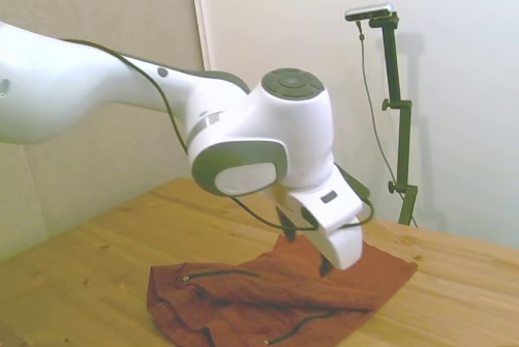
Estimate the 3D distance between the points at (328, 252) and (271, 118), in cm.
22.1
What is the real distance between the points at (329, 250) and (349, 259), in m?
0.029
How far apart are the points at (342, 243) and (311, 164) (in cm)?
11.2
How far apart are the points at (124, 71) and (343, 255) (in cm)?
34.9
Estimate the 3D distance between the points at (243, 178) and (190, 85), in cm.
14.7
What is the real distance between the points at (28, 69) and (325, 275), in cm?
50.1
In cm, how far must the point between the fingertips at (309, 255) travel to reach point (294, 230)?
4.7
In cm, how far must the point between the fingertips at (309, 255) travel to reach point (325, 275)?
5.0
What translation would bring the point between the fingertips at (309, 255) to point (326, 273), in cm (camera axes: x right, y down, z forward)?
1.8, 1.5, -4.5
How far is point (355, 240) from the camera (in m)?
0.514
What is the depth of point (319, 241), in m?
0.555
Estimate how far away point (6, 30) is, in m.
0.360
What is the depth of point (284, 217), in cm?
65.7
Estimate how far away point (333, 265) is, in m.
0.623
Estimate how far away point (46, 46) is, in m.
0.376
